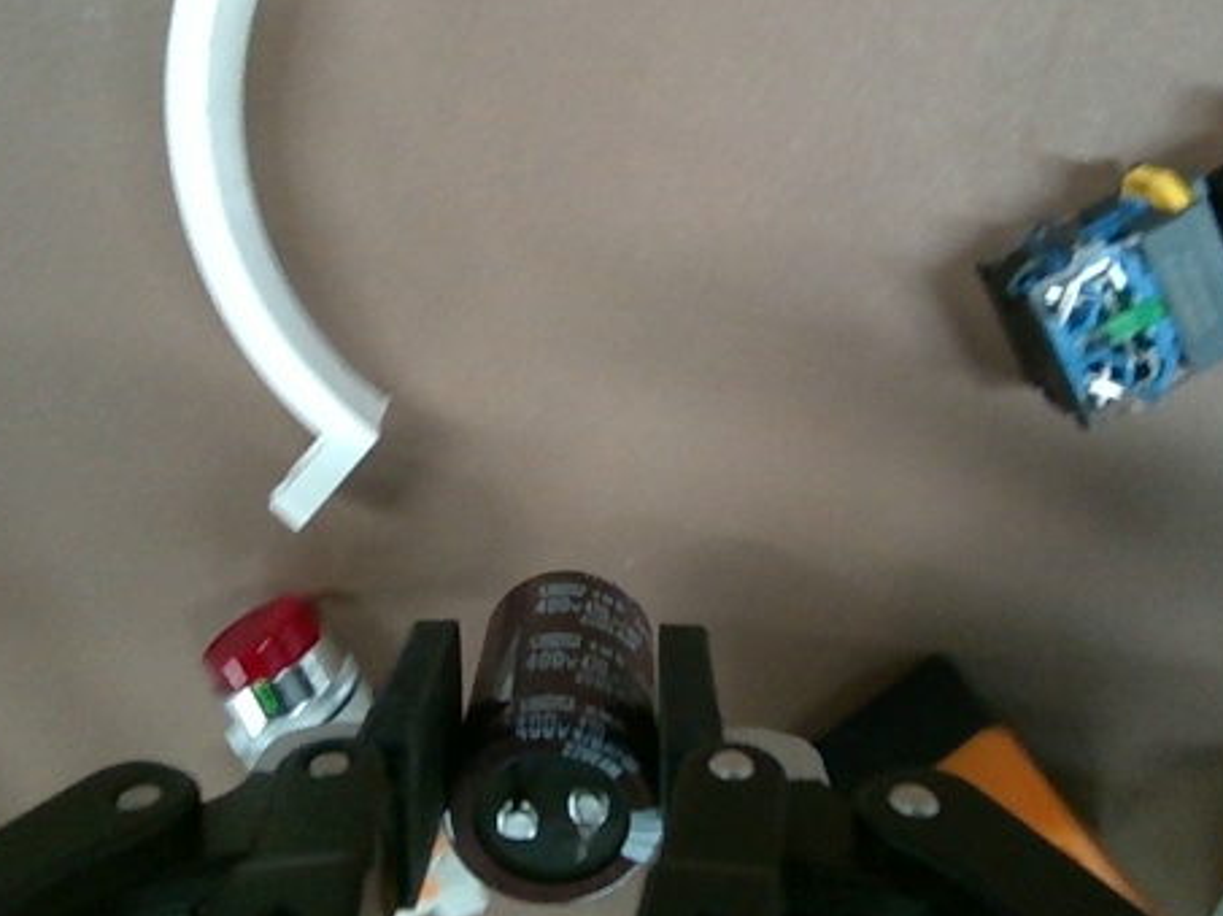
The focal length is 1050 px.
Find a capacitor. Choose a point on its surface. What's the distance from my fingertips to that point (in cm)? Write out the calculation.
Where the fingertips would meet: pixel (555, 723), depth: about 16.4 cm
Capacitor: pixel (557, 736), depth: about 13.0 cm
Forward = object depth - fingertip depth = 13.0 - 16.4 = -3.4 cm
Right of the fingertips: about 0.2 cm
Down from the fingertips: about -1.1 cm
Total distance = sqrt(forward^2 + right^2 + down^2) = sqrt((-3.4)^2 + 0.2^2 + (-1.1)^2) = 3.6 cm
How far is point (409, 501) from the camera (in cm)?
22.7
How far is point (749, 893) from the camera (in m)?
0.089
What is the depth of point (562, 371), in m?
0.223
